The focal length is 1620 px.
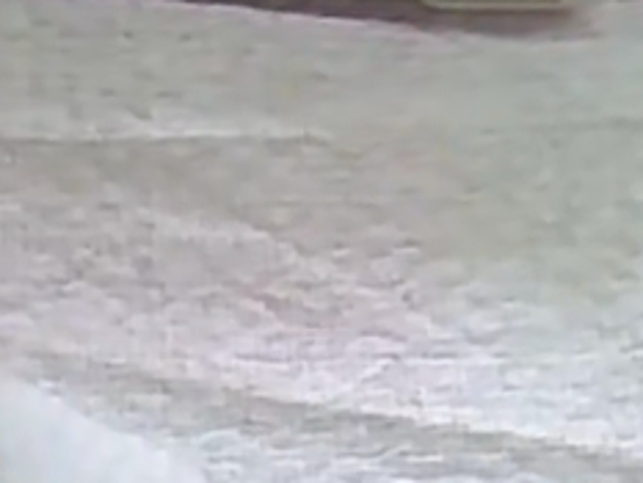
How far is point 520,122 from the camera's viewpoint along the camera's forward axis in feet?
0.59

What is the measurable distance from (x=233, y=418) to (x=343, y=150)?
0.03 m

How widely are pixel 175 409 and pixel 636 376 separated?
0.165 ft

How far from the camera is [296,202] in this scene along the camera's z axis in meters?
0.18

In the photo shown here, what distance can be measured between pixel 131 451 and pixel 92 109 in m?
0.04

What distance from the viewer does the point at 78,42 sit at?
0.589 ft

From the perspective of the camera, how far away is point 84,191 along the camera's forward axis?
0.585 feet

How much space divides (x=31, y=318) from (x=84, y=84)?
0.03 m

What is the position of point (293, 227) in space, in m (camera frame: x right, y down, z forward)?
(-0.003, -0.001, 0.179)

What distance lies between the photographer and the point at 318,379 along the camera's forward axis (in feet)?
0.57

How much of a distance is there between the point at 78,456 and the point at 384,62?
0.06 metres

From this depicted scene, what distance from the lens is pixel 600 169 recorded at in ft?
0.59

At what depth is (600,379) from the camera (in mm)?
177

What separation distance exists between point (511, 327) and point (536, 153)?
0.02 m

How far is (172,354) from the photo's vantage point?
17.4cm

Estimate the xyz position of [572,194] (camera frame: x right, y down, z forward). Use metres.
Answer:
(0.028, -0.005, 0.181)

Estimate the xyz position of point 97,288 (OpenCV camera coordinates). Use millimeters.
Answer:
(-24, 5, 176)

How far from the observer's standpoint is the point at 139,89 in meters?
0.18
